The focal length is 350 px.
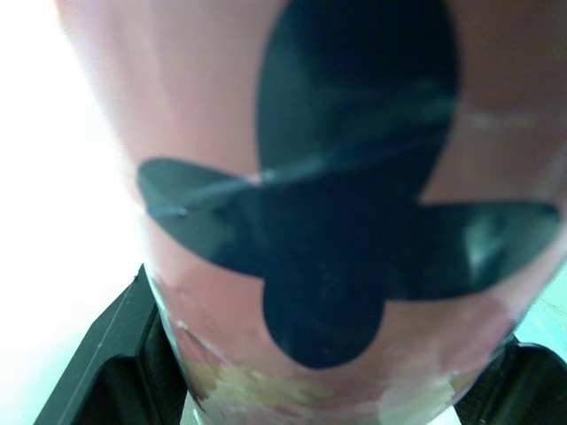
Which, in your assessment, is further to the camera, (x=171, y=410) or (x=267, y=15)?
(x=171, y=410)

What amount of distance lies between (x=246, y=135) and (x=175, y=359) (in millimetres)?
51

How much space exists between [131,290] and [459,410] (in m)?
0.072

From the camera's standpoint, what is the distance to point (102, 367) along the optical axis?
0.057 metres

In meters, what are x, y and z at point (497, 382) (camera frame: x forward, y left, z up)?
(0.065, -0.040, -0.032)

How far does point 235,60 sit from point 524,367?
6.9 centimetres

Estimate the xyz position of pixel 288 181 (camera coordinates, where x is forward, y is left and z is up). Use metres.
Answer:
(0.041, 0.000, 0.004)

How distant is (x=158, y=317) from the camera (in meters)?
0.065

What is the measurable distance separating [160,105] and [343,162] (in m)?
0.023

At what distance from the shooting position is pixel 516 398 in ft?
0.208

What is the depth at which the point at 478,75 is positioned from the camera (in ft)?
0.122

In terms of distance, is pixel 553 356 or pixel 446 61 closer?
pixel 446 61

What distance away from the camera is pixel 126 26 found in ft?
0.131

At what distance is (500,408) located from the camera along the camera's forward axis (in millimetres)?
66

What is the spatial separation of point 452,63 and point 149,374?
66 millimetres

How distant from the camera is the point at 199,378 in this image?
0.064m

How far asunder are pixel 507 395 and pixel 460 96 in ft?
0.191

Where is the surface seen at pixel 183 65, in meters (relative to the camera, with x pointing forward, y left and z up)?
(0.039, 0.011, 0.016)

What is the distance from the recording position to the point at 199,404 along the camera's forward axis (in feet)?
0.237

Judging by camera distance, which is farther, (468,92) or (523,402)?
(523,402)

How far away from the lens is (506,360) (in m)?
0.062
